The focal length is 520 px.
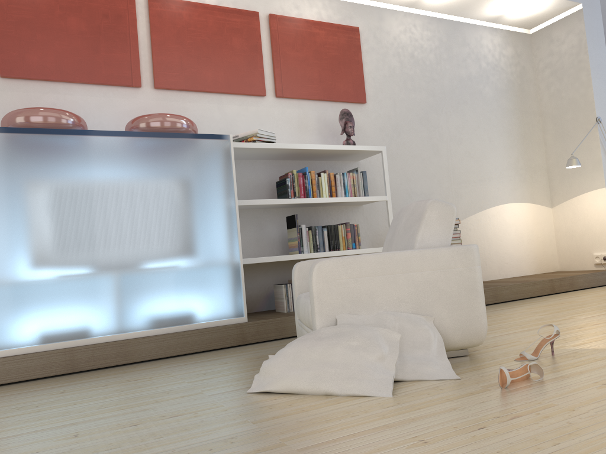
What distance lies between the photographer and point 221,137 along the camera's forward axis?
3.88 m

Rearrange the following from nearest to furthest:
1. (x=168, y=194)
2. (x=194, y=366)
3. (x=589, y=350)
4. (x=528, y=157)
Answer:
(x=589, y=350), (x=194, y=366), (x=168, y=194), (x=528, y=157)

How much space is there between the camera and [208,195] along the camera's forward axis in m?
3.79

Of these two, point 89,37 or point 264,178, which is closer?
point 89,37

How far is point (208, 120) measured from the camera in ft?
15.0

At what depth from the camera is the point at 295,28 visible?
502 centimetres

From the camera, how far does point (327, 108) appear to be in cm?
515

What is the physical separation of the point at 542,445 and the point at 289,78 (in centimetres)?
409

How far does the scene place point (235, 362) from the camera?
10.4ft

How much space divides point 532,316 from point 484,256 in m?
2.02

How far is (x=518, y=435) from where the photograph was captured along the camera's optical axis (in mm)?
1552

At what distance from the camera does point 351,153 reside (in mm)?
4824

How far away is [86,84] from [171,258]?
5.38 feet

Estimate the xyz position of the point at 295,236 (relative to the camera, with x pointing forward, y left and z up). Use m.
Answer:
(4.44, 0.06, -0.08)

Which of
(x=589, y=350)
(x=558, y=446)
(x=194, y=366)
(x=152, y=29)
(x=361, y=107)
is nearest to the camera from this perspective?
(x=558, y=446)

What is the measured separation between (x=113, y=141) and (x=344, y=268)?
1920 mm

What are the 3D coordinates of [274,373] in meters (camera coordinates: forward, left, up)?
(2.36, 0.13, -0.66)

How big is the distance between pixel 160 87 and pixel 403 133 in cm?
255

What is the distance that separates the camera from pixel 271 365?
239 cm

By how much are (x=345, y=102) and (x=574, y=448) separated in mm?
4257

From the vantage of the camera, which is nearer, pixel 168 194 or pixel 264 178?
pixel 168 194

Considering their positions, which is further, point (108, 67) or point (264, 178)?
point (264, 178)

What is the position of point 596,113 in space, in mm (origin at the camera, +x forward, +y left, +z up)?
(5965, -3333, 1288)
